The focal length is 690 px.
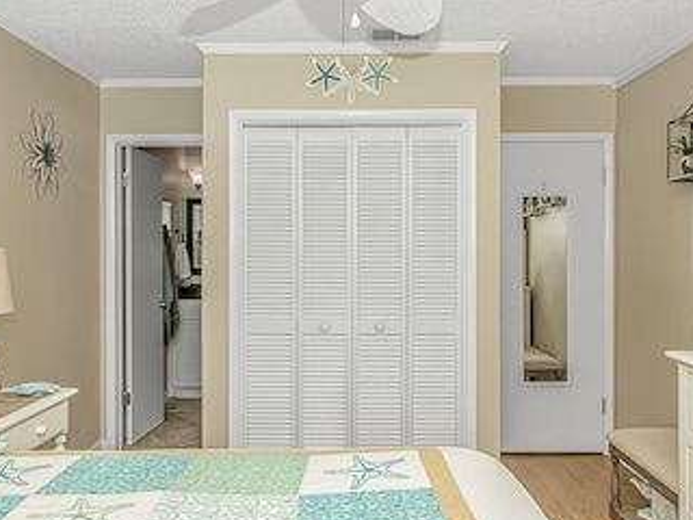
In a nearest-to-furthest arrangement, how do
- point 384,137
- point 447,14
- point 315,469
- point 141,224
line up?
point 315,469 < point 447,14 < point 384,137 < point 141,224

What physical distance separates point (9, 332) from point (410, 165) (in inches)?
89.4

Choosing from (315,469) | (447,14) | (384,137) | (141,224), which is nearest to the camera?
(315,469)

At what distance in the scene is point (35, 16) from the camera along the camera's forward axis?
331 cm

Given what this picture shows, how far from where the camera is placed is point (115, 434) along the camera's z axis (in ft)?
15.5

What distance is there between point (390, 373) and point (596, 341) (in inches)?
61.2

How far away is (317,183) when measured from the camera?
3926 mm

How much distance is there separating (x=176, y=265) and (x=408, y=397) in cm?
321

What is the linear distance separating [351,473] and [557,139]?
3222 millimetres

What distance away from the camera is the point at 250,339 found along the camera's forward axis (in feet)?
12.9

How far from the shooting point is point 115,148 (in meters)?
4.67

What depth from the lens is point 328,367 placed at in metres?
3.95

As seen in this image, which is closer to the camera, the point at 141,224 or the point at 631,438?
the point at 631,438

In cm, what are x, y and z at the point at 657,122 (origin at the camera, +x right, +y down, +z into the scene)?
(180, -80, 395)

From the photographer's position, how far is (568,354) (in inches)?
180

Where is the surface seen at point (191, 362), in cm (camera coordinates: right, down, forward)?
(-142, 95, 636)

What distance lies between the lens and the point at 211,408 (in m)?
3.92

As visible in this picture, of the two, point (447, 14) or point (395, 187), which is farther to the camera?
point (395, 187)

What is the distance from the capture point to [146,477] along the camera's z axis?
6.38ft

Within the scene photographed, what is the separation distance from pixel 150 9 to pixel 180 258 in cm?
354

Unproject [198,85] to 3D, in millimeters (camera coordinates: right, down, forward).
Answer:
(-995, -1173, 4610)

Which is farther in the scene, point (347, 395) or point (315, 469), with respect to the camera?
point (347, 395)

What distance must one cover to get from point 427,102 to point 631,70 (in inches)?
54.8
